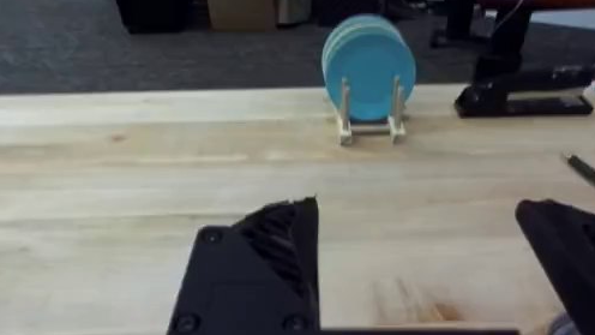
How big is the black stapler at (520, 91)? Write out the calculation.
Actual size ≈ 16.3 cm
Endpoints: (460, 93), (583, 90)
Size in the image = √((583 − 460)² + (93 − 90)²) = 123 px
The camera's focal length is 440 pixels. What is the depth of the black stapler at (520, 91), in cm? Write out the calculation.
Distance from the camera = focal length × actual size ÷ size in the image = 440 × 16.3 ÷ 123 = 58.3 cm
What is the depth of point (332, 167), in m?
0.526
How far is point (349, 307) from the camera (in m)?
0.378
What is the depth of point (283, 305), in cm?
10.8
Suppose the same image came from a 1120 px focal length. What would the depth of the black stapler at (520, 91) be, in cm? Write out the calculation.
Distance from the camera = focal length × actual size ÷ size in the image = 1120 × 16.3 ÷ 123 = 148.4 cm
